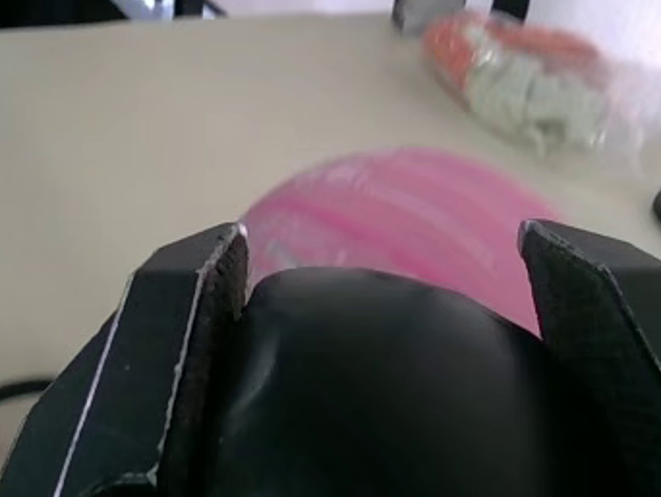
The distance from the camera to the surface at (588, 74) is 68 cm.
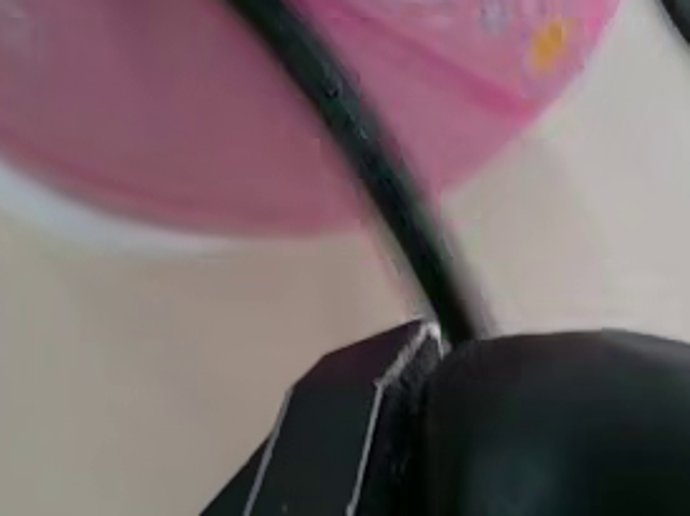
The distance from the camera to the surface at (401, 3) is 19 cm.
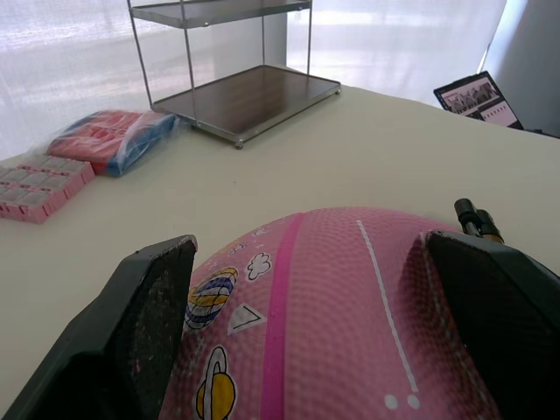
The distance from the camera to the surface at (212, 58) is 76 cm.
